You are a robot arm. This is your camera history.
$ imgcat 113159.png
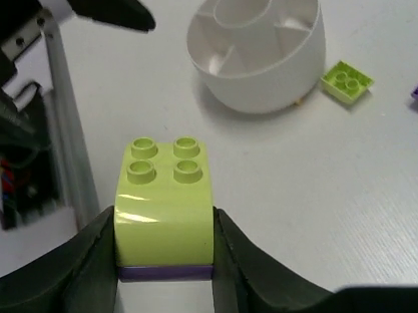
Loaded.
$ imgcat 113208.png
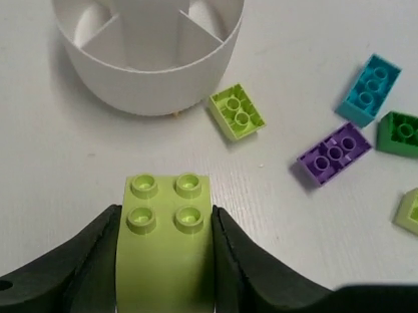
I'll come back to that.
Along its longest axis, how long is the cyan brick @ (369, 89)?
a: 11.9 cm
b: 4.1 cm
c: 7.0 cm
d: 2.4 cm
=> c
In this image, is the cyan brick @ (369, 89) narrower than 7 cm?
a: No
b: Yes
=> b
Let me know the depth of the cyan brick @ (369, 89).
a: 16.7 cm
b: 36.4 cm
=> b
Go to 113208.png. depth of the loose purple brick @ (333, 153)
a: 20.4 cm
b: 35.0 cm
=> b
